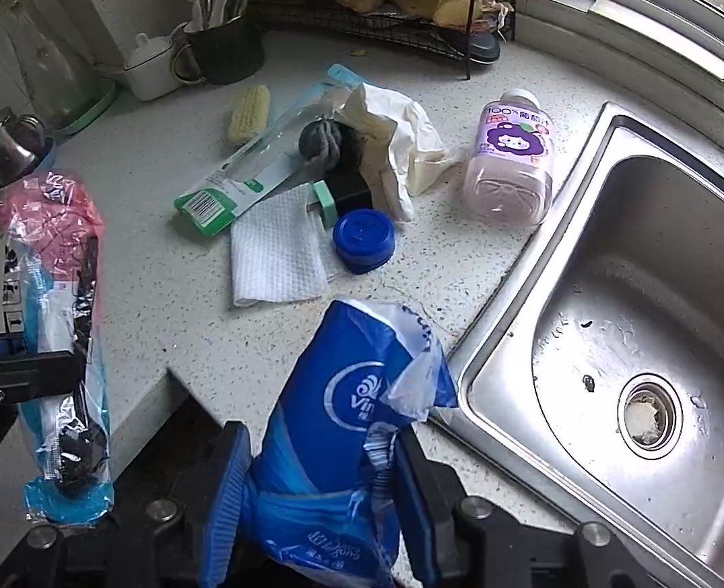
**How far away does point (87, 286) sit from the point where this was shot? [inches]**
5 inches

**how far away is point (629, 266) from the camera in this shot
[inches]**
18 inches

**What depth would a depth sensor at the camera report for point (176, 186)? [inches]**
14 inches

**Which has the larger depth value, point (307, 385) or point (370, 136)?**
point (370, 136)

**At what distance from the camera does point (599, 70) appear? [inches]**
16 inches

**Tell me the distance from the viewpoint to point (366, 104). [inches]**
11 inches

